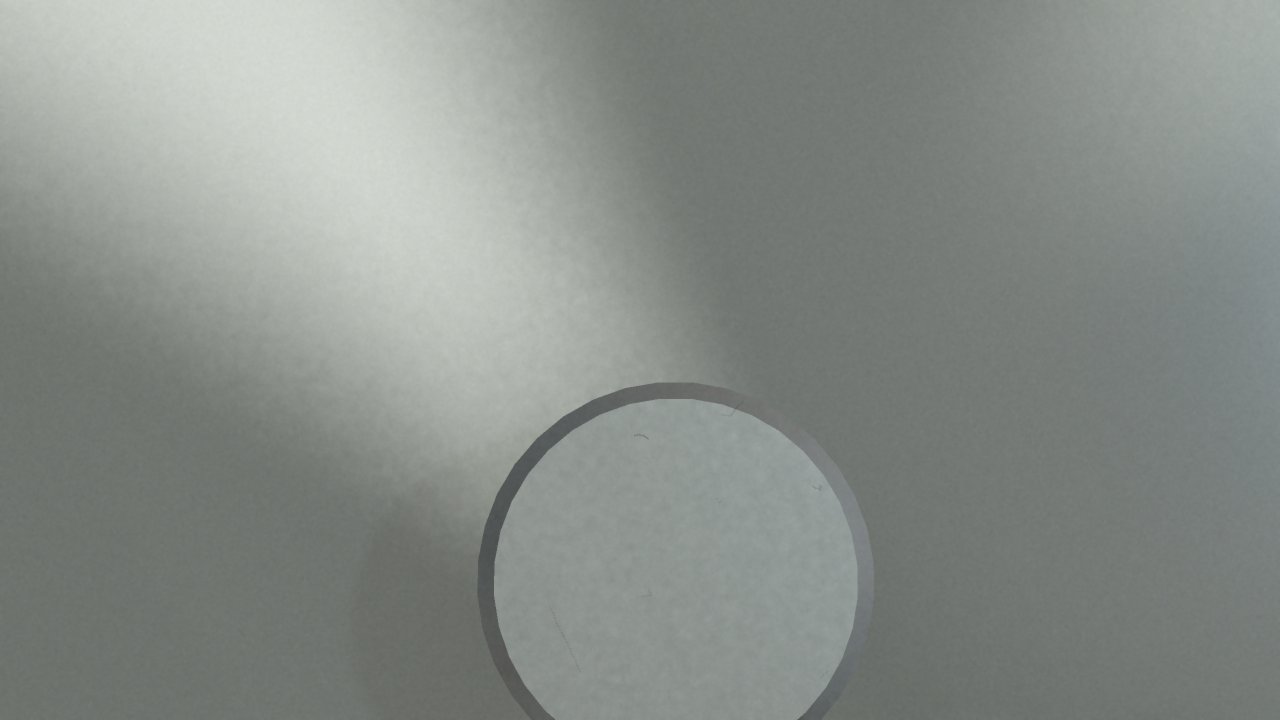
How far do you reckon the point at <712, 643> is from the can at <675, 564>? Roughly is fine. around 2 cm
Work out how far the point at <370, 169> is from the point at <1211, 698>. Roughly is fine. around 23 cm
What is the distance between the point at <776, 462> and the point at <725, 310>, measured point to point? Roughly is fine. around 5 cm
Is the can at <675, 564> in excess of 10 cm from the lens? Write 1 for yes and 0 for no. 1
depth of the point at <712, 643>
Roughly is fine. around 31 cm
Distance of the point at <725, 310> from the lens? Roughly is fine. around 35 cm
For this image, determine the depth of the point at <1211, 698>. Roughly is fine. around 34 cm
